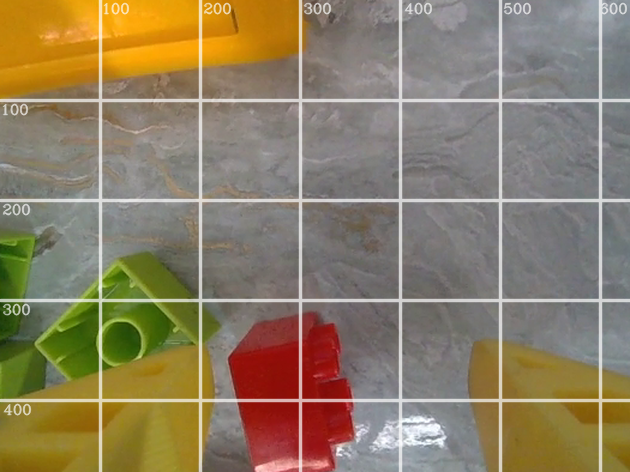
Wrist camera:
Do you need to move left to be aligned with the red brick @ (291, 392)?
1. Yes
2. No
1. Yes
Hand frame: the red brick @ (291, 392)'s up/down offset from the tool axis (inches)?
down: 0.8 inches
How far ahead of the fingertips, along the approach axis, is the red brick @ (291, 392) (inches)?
0.4 inches
